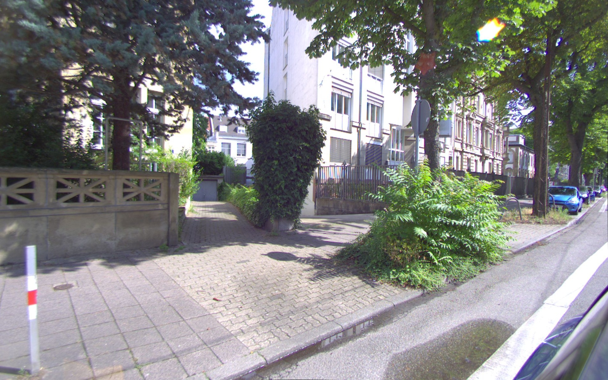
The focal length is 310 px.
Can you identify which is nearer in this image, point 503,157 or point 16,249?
point 16,249

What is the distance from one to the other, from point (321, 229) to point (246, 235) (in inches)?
84.9

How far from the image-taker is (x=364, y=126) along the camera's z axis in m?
21.0

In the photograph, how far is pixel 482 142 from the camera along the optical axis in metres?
39.1

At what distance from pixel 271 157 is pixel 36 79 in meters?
4.53

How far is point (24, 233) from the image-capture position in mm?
4665

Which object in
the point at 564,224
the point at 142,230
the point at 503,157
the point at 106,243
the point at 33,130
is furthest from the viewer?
the point at 503,157

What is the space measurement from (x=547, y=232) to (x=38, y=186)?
12.8 m

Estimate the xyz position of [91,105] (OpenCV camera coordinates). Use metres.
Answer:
(-5.13, -1.92, 7.75)

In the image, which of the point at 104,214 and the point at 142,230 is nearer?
the point at 104,214

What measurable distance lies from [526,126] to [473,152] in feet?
38.6

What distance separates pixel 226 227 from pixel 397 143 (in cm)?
2235

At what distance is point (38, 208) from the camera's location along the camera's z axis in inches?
188

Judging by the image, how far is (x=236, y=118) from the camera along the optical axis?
731 cm

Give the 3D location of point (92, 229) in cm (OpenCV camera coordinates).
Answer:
(-347, 70, 527)

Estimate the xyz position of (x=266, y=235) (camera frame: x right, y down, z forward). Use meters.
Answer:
(-0.81, 1.13, 7.57)

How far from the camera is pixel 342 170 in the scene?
16481 mm

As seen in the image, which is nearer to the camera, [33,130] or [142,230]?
[142,230]

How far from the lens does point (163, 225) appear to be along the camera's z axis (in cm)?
607

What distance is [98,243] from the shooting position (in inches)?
209

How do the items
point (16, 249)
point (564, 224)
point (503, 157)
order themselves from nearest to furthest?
point (16, 249), point (564, 224), point (503, 157)

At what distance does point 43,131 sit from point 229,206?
740cm

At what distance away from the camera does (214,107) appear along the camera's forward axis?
17.7ft
